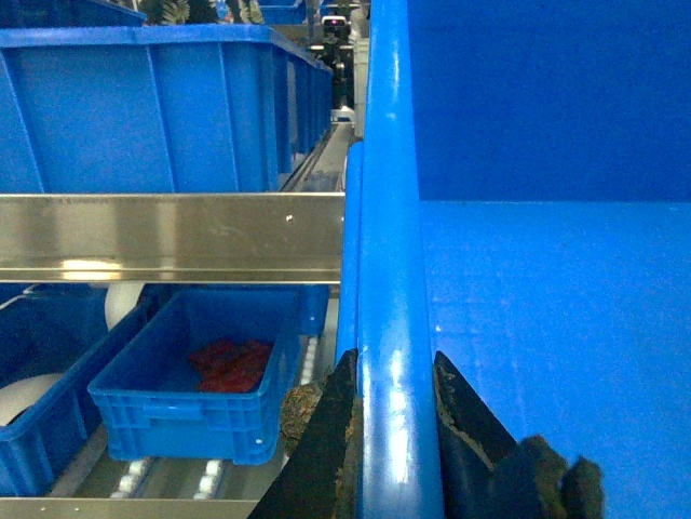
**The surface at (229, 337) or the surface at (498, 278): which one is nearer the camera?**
the surface at (498, 278)

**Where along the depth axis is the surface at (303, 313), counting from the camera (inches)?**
about 45.9 in

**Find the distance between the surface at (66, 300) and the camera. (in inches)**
about 42.3 in

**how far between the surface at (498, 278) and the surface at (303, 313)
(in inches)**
about 36.6 in

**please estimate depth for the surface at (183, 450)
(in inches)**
about 31.9 in

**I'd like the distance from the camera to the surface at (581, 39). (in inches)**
about 8.6 in

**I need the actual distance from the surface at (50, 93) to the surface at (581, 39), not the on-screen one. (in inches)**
about 17.5 in

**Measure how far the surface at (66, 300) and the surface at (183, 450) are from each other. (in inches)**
about 21.4 in

